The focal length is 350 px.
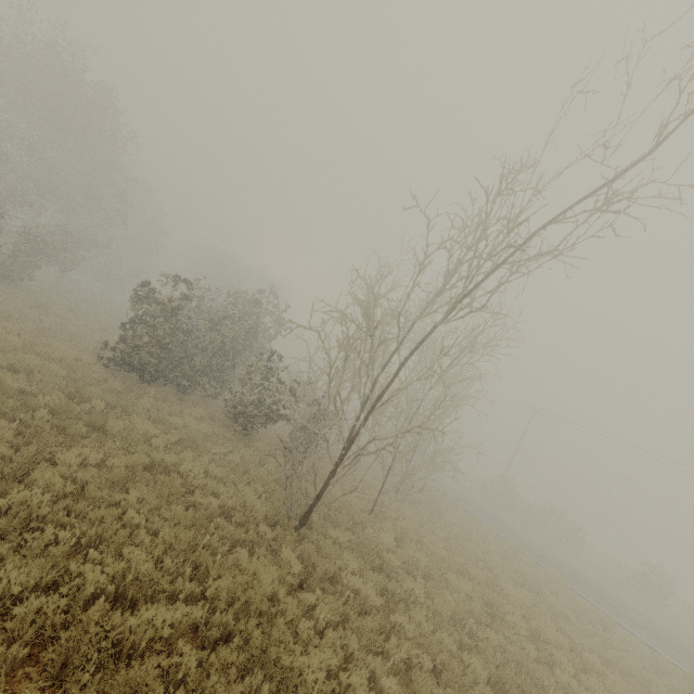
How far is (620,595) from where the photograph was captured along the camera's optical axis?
22.7 meters

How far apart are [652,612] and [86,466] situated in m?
32.8

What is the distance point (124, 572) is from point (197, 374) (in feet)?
38.5

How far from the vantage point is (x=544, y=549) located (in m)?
25.0

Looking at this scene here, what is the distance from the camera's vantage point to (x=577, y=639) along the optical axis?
11.2 meters

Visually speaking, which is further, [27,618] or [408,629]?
[408,629]

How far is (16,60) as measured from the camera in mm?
22406

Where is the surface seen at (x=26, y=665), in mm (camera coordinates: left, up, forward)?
(3369, -3346, 3648)

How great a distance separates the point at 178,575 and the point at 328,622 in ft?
9.10

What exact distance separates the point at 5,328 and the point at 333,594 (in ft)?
49.4

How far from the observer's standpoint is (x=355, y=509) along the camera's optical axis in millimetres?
12219

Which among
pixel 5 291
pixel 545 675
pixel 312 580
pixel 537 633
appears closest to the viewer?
pixel 312 580

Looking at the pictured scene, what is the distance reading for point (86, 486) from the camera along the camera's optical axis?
6461 mm

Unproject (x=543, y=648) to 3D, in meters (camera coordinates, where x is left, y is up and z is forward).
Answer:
(-5.39, -8.27, 9.51)

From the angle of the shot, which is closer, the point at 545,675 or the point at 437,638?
the point at 437,638

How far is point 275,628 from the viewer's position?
5.18 metres

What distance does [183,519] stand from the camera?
659 centimetres

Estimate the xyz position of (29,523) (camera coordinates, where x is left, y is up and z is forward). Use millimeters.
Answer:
(4631, -2573, 5066)

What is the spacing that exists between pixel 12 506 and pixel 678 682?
1954 cm

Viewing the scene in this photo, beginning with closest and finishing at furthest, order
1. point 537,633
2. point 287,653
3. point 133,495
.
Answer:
point 287,653 → point 133,495 → point 537,633

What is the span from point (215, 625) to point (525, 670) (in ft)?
23.1

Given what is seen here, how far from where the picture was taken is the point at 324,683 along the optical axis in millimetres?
4770

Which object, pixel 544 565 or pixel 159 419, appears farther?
pixel 544 565
